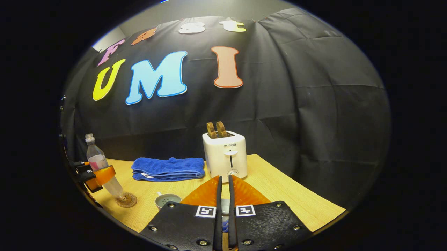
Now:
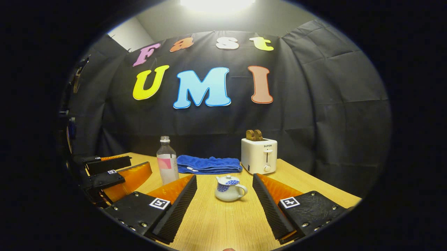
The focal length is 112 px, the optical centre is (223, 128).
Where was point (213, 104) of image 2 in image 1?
[166, 94]
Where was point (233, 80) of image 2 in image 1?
[191, 64]
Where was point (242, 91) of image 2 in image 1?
[202, 76]
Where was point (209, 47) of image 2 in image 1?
[170, 34]
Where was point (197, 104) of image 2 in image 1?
[149, 96]
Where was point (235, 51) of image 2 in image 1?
[199, 34]
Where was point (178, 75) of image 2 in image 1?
[133, 67]
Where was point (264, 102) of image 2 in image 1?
[231, 86]
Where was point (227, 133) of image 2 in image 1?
[186, 128]
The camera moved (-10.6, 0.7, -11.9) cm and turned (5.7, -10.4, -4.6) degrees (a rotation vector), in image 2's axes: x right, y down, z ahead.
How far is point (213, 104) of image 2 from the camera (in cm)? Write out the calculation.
Match in image 1: (166, 94)
Lens distortion: too large to triangulate
Depth ≈ 62.9 cm
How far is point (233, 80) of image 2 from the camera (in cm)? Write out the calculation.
Match in image 1: (191, 64)
Lens distortion: too large to triangulate
Depth ≈ 65.3 cm
